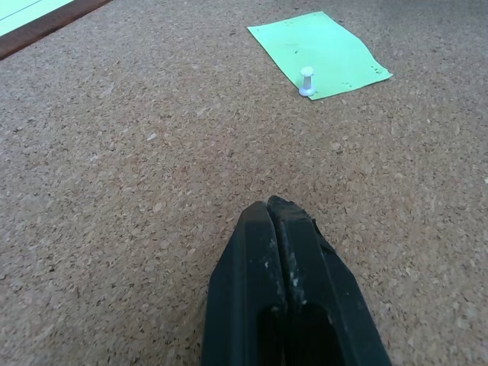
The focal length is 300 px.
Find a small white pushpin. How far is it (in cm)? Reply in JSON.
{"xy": [307, 91], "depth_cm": 14.3}
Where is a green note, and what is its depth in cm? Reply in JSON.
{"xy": [310, 40], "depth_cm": 17.6}
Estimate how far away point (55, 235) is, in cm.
10.2
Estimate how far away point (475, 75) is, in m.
0.156
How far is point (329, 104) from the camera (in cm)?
14.2
